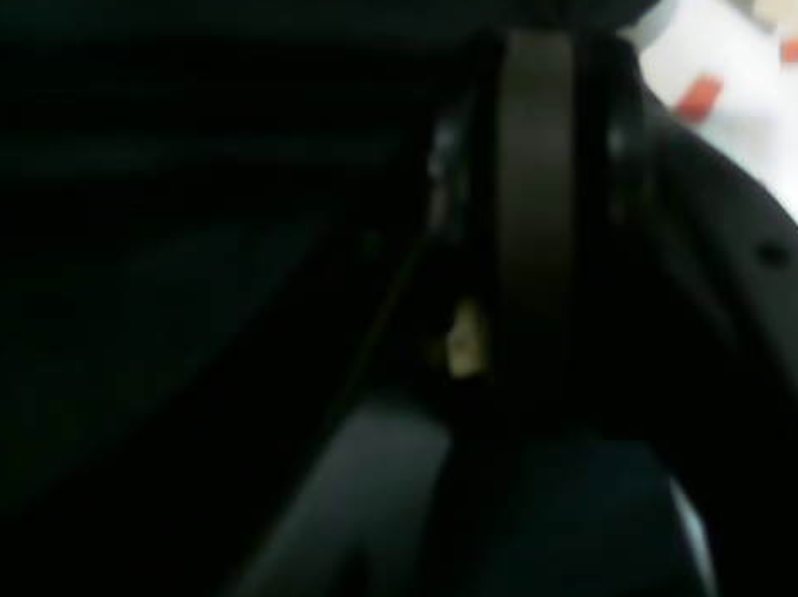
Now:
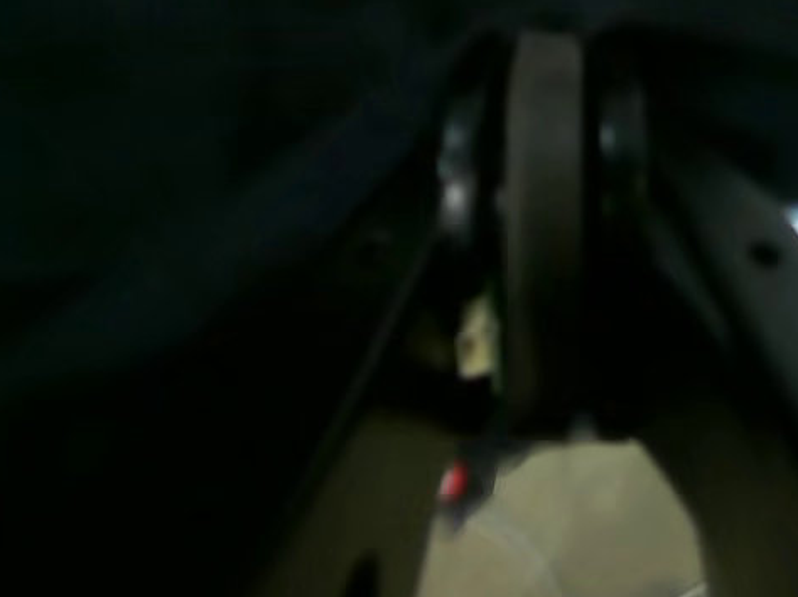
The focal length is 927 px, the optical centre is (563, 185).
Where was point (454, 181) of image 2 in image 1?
on the gripper
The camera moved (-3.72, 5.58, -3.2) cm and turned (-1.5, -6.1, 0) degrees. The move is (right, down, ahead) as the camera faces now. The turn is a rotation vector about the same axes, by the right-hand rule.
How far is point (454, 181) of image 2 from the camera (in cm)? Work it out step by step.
Same point in image 1: it moves with the camera, so can't triangulate
Depth ≈ 9.3 cm
